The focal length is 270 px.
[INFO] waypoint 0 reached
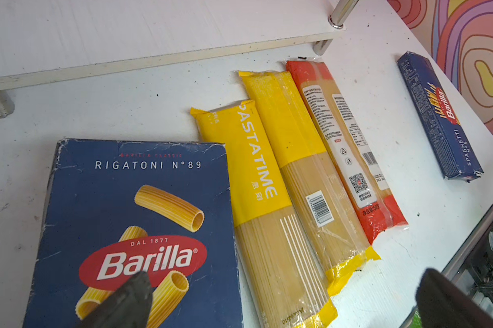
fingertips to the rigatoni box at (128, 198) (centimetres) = 18
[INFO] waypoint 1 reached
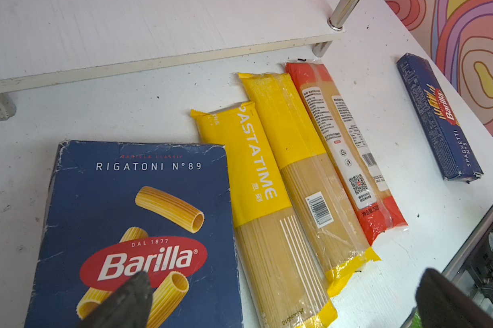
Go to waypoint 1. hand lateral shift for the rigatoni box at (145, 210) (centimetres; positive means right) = -12
